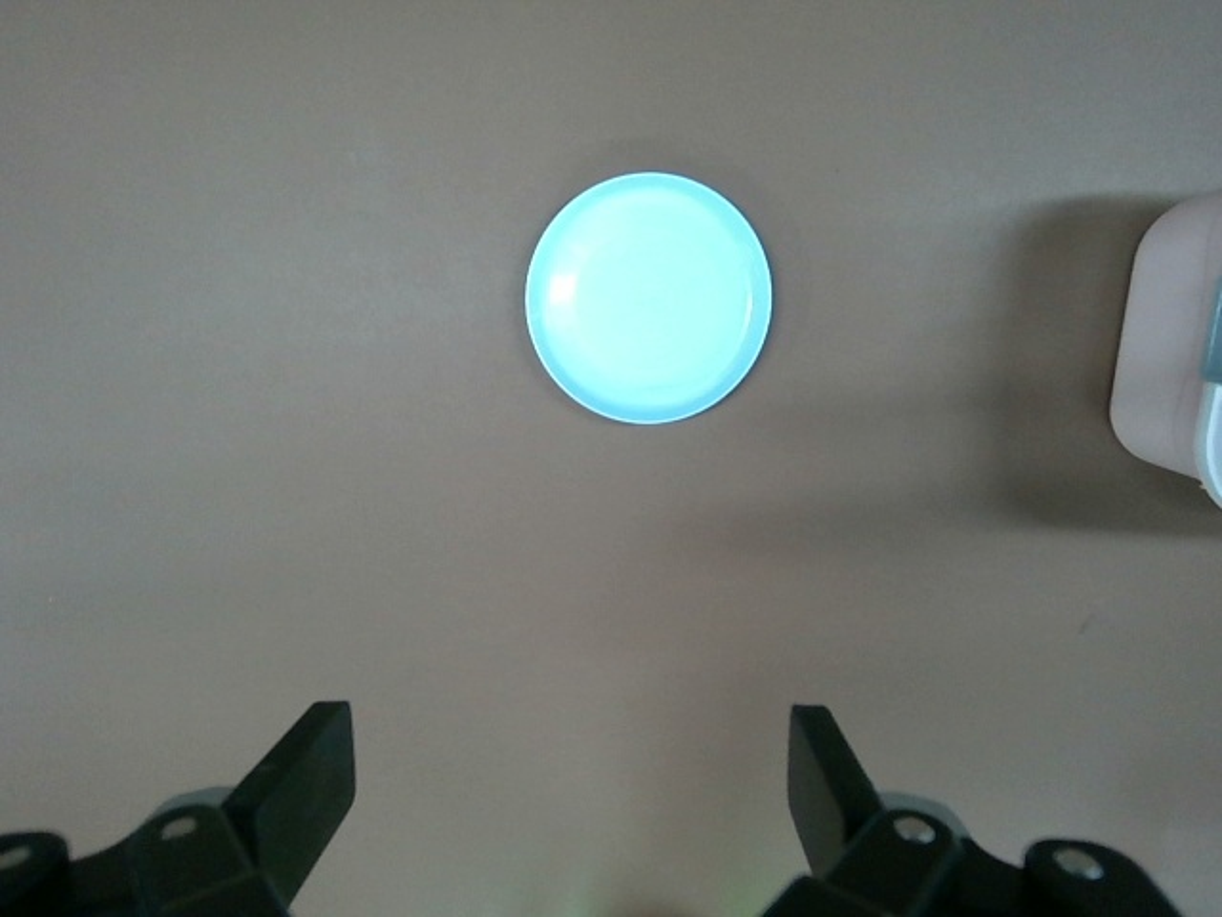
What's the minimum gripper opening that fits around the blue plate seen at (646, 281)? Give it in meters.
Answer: ~0.186 m.
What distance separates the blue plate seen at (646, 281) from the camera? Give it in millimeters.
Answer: ~572 mm.
